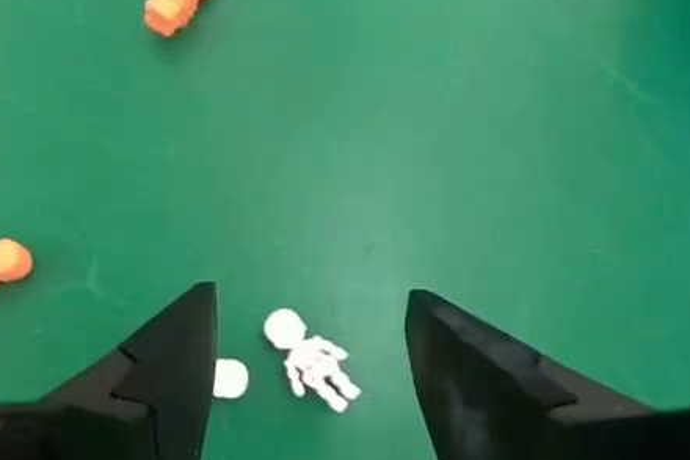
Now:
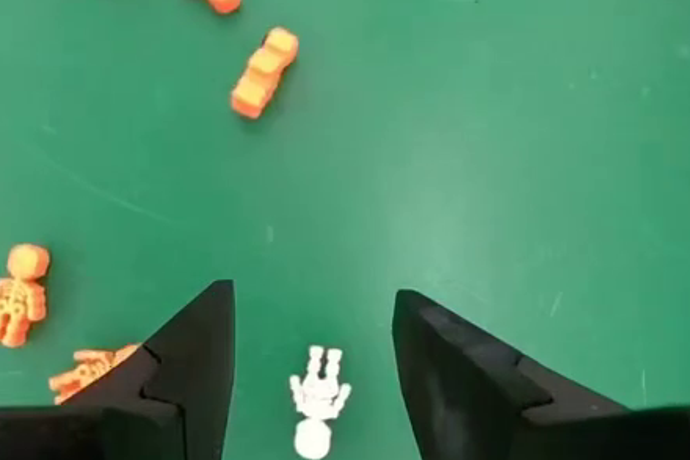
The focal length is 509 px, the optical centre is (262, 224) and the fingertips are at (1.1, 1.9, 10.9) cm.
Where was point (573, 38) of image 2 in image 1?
[470, 8]
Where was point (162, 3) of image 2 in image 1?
out of view
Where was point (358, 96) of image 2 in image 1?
[272, 31]
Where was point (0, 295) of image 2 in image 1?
out of view
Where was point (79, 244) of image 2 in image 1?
out of view
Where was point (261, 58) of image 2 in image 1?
out of view
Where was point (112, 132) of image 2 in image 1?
[17, 36]
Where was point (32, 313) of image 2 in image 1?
out of view
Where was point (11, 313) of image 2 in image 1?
out of view
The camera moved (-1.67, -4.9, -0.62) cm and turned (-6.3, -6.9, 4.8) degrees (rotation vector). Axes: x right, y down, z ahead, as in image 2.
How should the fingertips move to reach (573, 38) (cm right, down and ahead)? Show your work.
Same point in image 1: (470, 8)
Lens distortion: small
Without the rotation = (470, 8) rotated by (6.3, 6.9, -4.8) degrees = (537, -99)
Parallax in y = -99 − 38 = -137 px
Pixels from centre = -99 − 224 = -323 px
Depth = (focal length × move down − pixels from centre × move ahead) / parallax = (509 × (-4.9) − (-323) × (-0.62)) / (-137) = (-2494.1 − 200.26) / (-137) = -2694.36 / (-137) = 19.7 cm
Right of the camera ≈ 12.2 cm
Down from the camera ≈ -7.3 cm
From the fingertips = (right, down, depth) − fingertips = (12.2, -7.3, 19.7) − (1.1, 1.9, 10.9) = (11.1, -9.2, 8.8) cm
Would closing now pinch that exact spot? no
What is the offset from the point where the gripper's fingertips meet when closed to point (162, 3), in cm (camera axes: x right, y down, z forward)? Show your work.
Same point in image 1: out of view, so can't triangulate
Depth by eye ≈ 20.4 cm
Right of the camera = (x − centre x) × depth / focal length = (162 − 262) × 20.4 / 509 = -4.0 cm
Down from the camera = (y − centre y) × depth / focal length = (3 − 224) × 20.4 / 509 = -8.9 cm
From the fingertips = (right, down, depth) − fingertips = (-4.0, -8.9, 20.4) − (1.1, 1.9, 10.9) = (-5.1, -10.8, 9.5) cm
Would closing now pinch that exact spot? no
